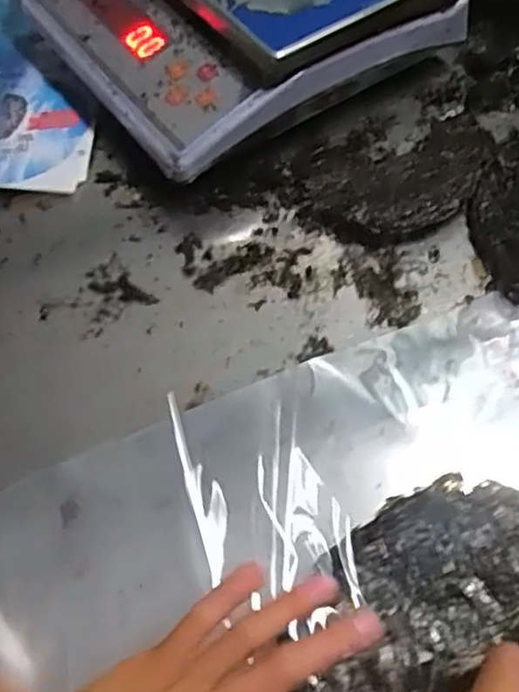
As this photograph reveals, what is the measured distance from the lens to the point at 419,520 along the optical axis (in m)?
0.38

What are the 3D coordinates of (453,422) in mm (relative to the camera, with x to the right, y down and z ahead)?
(129, 49, 447)

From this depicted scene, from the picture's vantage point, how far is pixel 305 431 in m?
0.45

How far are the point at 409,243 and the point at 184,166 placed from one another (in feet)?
0.60

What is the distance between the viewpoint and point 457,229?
0.53 meters

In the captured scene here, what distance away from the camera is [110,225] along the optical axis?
21.78 inches

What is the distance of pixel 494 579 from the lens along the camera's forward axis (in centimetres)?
36.2

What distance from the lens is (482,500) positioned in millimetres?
374

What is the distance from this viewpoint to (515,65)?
60.7 centimetres

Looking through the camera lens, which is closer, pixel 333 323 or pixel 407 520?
pixel 407 520

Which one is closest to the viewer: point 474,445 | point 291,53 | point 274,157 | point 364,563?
point 364,563

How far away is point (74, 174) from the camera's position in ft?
1.88

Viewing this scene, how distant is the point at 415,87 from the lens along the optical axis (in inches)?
24.38

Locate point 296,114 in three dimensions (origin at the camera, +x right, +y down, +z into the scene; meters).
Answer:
(0.031, -0.191, 0.551)

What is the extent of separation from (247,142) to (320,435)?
0.24 m

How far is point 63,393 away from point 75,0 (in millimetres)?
348

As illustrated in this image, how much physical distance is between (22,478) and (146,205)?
233 mm

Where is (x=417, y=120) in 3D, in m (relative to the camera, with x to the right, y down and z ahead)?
(0.143, -0.203, 0.595)

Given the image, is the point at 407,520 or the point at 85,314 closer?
the point at 407,520

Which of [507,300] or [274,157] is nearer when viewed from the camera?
[507,300]

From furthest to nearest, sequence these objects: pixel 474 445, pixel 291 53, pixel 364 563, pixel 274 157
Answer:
1. pixel 274 157
2. pixel 291 53
3. pixel 474 445
4. pixel 364 563

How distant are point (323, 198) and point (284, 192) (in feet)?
0.11

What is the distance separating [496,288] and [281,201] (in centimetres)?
18.4
